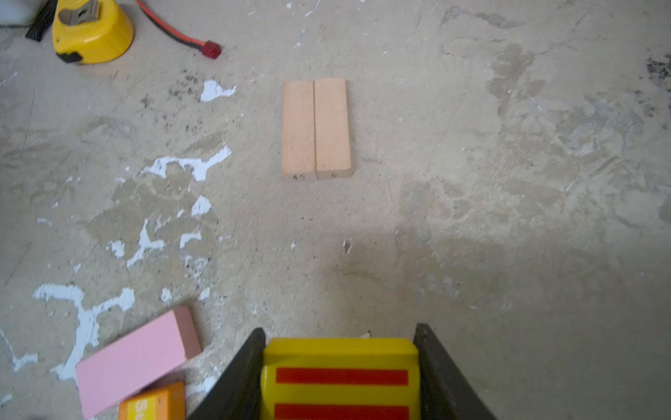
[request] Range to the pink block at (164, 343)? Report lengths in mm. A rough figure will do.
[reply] The pink block at (164, 343) has a depth from the camera of 138 millimeters.
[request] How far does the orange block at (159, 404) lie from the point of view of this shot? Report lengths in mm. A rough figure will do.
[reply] In this image, the depth of the orange block at (159, 404) is roughly 130 millimeters.
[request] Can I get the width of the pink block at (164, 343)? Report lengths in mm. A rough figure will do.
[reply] The pink block at (164, 343) measures 30 millimeters across.
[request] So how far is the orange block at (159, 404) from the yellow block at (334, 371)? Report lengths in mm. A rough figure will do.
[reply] The yellow block at (334, 371) lies at a distance from the orange block at (159, 404) of about 125 millimeters.
